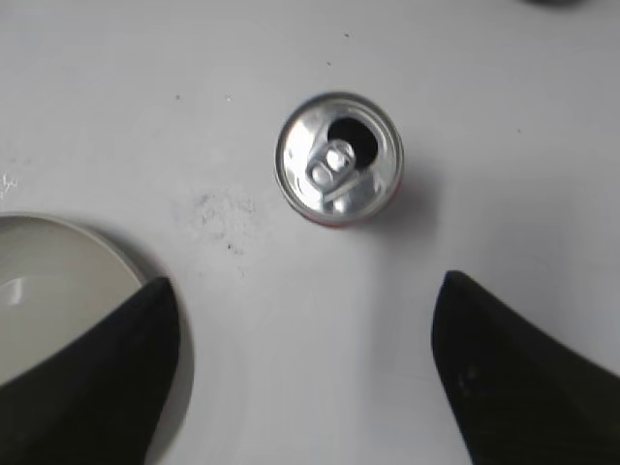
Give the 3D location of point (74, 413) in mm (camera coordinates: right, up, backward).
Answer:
(-35, -29, -70)

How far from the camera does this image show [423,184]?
1.071 feet

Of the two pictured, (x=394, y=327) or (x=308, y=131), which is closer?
(x=308, y=131)

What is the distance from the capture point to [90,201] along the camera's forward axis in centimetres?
34.8

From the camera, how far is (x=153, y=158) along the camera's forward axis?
0.345 meters

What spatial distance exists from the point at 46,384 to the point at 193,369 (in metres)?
0.278

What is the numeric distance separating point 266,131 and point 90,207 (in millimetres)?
140

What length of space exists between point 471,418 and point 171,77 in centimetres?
31.4

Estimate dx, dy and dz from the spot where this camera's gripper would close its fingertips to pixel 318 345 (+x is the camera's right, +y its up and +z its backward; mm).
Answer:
(5, -65, -207)

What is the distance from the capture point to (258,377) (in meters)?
0.331

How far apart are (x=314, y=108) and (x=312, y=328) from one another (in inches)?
7.15

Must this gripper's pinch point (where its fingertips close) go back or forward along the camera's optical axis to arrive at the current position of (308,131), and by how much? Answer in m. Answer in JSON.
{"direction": "forward", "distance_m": 0.074}

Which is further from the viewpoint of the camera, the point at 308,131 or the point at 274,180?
the point at 274,180

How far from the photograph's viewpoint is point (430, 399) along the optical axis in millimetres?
320

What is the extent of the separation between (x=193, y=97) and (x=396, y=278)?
194mm

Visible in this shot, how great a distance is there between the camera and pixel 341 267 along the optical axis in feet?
1.080

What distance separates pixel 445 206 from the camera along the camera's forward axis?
1.064 feet

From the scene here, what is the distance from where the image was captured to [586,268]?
1.032ft

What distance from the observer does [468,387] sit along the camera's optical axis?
102 millimetres

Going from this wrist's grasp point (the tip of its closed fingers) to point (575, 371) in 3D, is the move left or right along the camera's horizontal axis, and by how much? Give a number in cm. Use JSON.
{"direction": "right", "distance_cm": 4.4}

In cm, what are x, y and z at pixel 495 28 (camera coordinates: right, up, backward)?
(12.5, 12.7, -32.7)

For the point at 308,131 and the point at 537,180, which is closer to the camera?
the point at 308,131

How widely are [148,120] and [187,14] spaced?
8.2 centimetres

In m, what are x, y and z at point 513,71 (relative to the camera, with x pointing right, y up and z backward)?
(0.137, 0.097, -0.324)

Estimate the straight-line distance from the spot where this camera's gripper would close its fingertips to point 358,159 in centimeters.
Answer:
8.9
